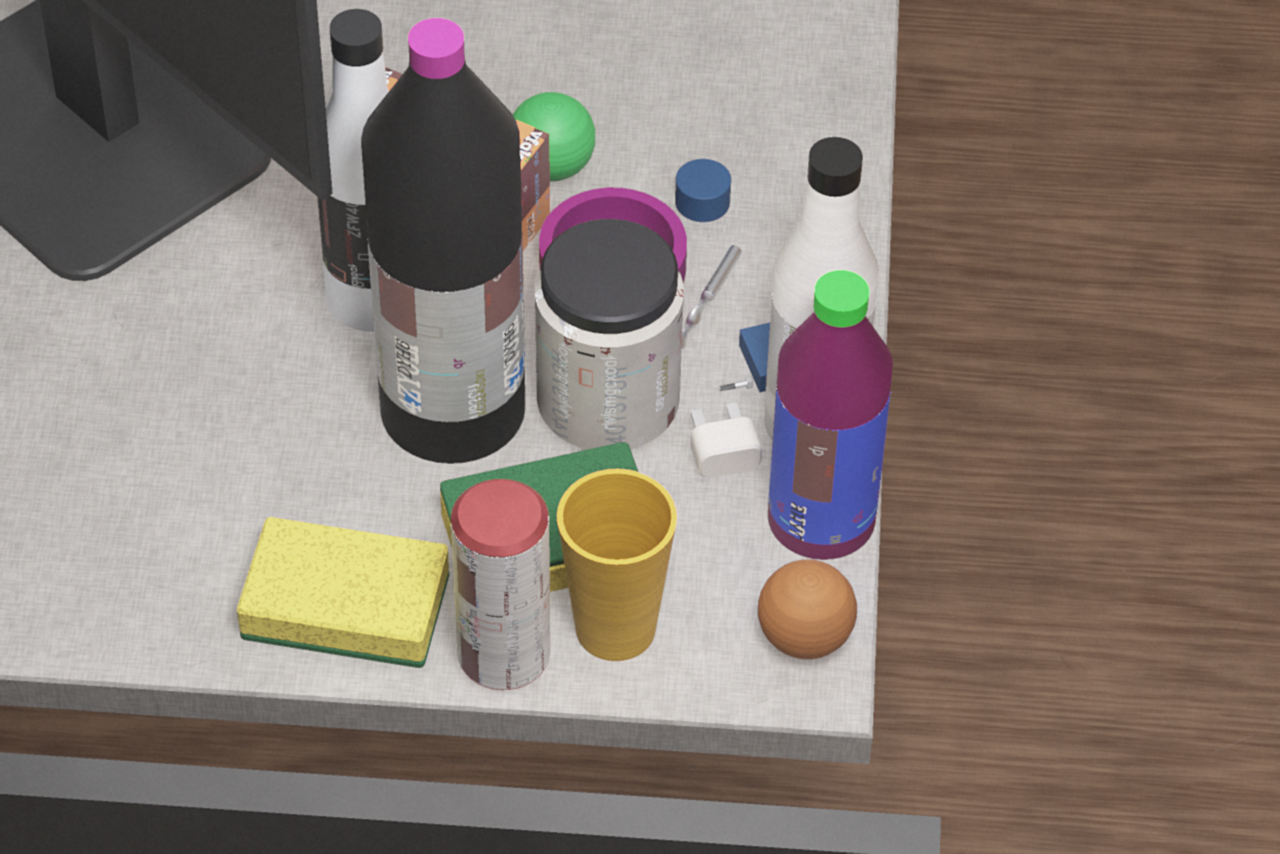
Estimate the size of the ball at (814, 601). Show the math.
Actual size: about 5.6 cm
Endpoints: (772, 644), (842, 574)
Size in pixels = sqrt((842 - 772)^2 + (644 - 574)^2) = 99 px
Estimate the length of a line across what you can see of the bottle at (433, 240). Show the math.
Actual size: about 8.6 cm
Endpoints: (368, 242), (522, 239)
Size in pixels = sqrt((522 - 368)^2 + (242 - 239)^2) = 154 px
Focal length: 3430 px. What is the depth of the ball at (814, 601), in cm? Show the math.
Distance from the camera = focal length * actual size / size in pixels = 3430 * 5.6 / 99 = 194.0 cm
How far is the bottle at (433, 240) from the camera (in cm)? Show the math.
Distance from the camera = focal length * actual size / size in pixels = 3430 * 8.6 / 154 = 191.5 cm
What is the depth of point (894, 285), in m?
2.985
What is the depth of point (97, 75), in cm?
214.9
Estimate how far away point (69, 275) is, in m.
2.128
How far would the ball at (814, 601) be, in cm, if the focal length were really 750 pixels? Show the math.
Distance from the camera = focal length * actual size / size in pixels = 750 * 5.6 / 99 = 42.4 cm
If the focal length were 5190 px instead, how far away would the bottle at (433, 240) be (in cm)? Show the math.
Distance from the camera = focal length * actual size / size in pixels = 5190 * 8.6 / 154 = 289.8 cm
